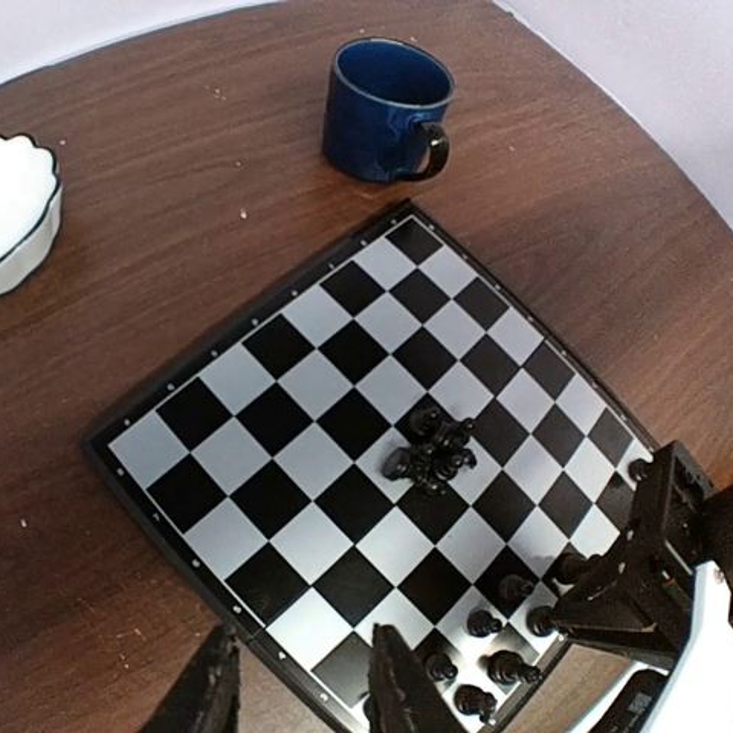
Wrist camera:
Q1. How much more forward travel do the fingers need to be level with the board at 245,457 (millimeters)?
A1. Around 169 millimeters forward.

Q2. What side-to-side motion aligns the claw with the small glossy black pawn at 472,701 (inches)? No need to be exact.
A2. Just about 4 inches right.

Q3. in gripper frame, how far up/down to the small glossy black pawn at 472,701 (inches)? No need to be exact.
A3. Move the gripper 6 inches down.

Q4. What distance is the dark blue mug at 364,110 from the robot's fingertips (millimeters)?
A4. Estimated at 326 millimeters.

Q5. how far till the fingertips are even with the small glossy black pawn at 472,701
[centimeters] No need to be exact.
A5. 7 centimeters or so.

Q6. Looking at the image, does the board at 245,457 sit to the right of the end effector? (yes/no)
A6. no

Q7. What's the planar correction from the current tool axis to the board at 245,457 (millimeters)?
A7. You'd move 33 millimeters left and 63 millimeters down.

